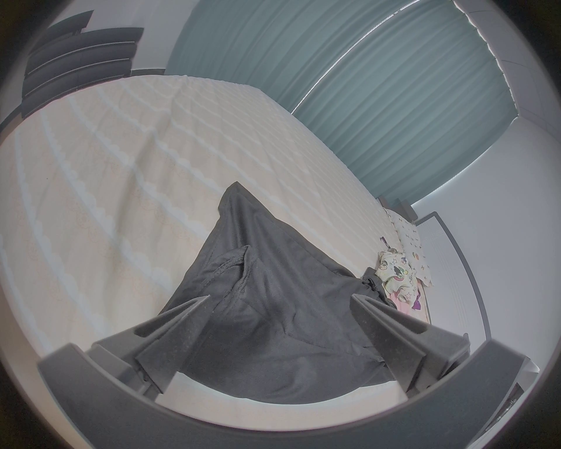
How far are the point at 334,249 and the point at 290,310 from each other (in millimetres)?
209

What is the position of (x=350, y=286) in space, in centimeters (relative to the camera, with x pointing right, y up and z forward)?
(16.0, -13.8, 30.5)

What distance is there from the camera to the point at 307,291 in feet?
0.753

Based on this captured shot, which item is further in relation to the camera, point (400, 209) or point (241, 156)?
point (400, 209)

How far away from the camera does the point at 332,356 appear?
18.3cm

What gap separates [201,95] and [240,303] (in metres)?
0.599

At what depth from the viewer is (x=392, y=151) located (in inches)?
47.39

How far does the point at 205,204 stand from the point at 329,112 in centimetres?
148.3

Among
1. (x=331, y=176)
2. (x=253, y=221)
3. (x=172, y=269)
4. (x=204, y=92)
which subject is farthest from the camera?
(x=331, y=176)

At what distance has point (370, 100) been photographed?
0.970m

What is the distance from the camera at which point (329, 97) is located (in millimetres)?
1059

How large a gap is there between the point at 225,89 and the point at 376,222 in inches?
41.34

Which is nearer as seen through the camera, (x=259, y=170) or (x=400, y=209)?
(x=259, y=170)

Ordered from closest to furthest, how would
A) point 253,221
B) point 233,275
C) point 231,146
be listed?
1. point 233,275
2. point 253,221
3. point 231,146

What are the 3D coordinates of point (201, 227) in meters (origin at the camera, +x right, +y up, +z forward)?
(-0.102, -0.004, 0.187)

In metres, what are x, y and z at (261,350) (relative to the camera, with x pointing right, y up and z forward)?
(-0.019, -0.138, 0.136)

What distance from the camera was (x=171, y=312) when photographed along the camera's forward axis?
63mm

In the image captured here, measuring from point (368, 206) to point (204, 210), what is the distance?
946mm

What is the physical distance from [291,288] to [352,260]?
252mm

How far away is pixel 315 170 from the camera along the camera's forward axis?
0.562m

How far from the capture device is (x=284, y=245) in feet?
0.811

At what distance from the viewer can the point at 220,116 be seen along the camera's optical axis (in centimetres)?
36.0

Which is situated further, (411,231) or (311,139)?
(411,231)
